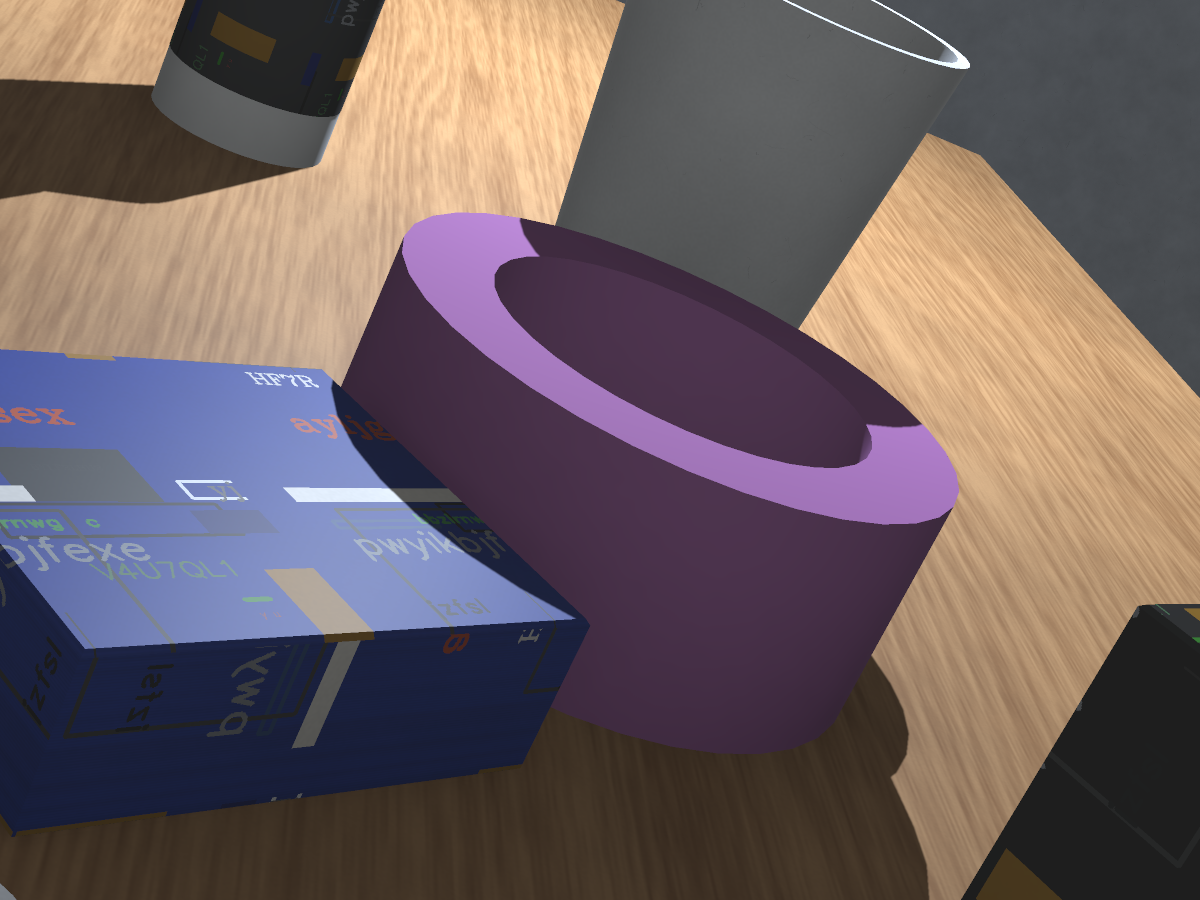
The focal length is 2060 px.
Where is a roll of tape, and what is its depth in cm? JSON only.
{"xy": [642, 504], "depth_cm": 32.8}
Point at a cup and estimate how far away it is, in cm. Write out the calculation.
Position in the image: (755, 137)
Edge pixels: (605, 66), (890, 187)
Span in the image = sqrt((890 - 605)^2 + (187 - 66)^2) = 310 px
True span ≈ 6.8 cm
Depth = focal length * true span / span in the image = 2060 * 6.8 / 310 = 45.2 cm
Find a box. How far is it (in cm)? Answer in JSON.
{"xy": [243, 598], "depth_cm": 27.1}
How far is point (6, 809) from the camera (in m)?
0.254
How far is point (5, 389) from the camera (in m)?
0.295
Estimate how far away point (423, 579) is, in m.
0.297
